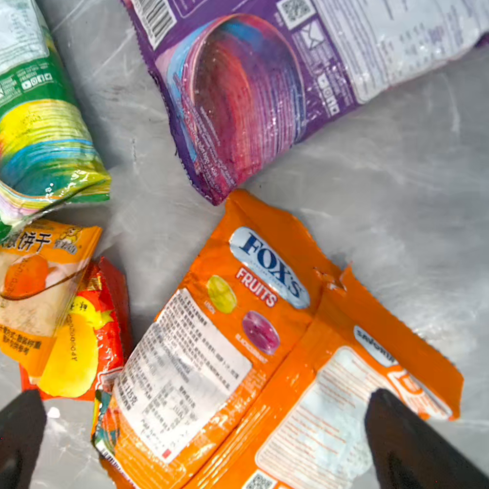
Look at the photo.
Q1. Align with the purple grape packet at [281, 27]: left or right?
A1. Right.

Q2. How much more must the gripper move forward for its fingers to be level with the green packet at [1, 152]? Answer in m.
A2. 0.116 m.

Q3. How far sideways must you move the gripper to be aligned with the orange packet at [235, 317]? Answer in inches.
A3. 0.6 in right.

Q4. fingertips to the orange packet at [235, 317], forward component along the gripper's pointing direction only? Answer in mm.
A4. 50 mm.

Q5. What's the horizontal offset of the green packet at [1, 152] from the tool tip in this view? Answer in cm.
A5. 10.9 cm left.

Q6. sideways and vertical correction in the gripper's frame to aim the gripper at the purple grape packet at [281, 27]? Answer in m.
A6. 0.034 m right, then 0.092 m up.

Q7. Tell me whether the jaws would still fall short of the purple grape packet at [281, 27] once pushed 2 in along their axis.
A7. Yes.

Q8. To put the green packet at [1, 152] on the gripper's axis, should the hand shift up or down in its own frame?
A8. Up.

